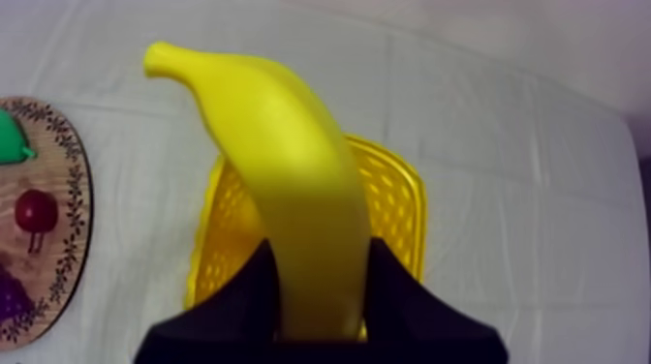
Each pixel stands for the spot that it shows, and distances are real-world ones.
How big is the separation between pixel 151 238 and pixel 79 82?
222mm

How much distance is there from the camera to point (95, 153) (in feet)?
1.17

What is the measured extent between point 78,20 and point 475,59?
57.5cm

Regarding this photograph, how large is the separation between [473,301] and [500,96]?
29.5 cm

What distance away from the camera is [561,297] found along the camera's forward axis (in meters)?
0.43

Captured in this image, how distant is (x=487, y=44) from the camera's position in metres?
0.50

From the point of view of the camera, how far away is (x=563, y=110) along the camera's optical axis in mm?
532

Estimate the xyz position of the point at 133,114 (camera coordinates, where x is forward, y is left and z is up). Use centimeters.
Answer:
(37.9, 23.1, 7.8)

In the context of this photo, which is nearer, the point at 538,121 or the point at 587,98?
the point at 538,121

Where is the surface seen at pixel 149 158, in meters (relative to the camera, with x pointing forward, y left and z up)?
(0.371, 0.201, 0.027)

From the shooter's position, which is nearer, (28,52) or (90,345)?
(90,345)

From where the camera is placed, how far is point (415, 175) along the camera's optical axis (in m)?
0.32

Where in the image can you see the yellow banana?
[281, 184]

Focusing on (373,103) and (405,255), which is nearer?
(405,255)

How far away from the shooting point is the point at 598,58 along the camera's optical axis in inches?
18.84

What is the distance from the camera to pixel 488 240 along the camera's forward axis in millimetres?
432

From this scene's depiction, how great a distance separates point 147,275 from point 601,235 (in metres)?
0.62

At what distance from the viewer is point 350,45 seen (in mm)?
468

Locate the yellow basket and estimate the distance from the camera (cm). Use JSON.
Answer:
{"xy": [407, 194], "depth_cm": 33.2}
